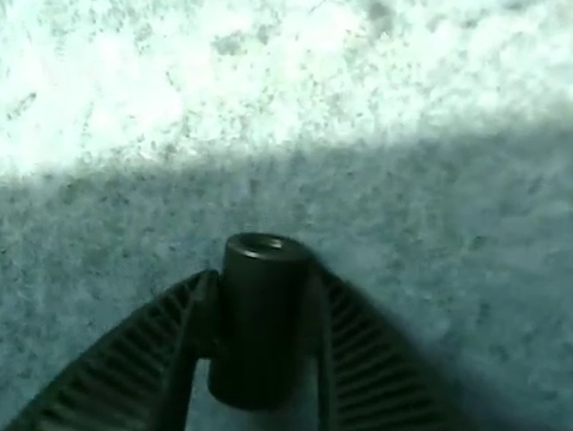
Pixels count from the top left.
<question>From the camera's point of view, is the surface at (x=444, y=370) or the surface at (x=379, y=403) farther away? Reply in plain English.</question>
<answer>The surface at (x=444, y=370).</answer>
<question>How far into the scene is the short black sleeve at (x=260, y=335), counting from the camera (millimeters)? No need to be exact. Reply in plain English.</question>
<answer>115 mm or so.</answer>
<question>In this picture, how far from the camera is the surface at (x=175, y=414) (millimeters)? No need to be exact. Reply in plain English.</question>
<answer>93 mm.</answer>
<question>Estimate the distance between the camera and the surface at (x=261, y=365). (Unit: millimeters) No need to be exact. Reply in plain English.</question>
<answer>It's 118 mm away.</answer>
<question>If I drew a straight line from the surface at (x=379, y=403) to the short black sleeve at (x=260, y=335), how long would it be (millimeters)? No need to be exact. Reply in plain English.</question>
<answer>That's roughly 34 mm.</answer>
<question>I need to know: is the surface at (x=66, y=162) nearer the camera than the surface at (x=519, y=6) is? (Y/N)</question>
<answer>N</answer>
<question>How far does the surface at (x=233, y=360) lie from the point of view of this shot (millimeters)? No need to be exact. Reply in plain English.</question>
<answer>Looks like 118 mm.</answer>
